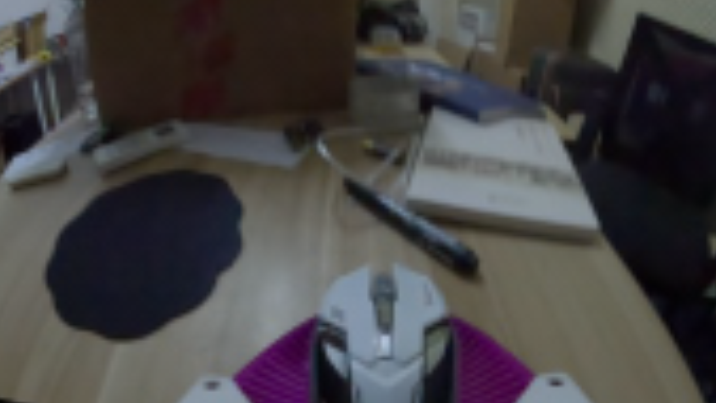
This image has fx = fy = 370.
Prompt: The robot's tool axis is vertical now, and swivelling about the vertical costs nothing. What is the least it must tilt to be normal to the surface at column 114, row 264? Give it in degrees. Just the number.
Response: 0

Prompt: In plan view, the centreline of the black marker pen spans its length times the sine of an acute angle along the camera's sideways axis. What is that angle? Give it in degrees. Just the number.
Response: 38

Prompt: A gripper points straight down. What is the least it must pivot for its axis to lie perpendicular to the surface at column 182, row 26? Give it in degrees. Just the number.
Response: 89

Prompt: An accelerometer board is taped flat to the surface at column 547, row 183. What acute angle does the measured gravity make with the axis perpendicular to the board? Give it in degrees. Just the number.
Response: 1

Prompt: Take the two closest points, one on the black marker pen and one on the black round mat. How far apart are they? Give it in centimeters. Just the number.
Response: 10

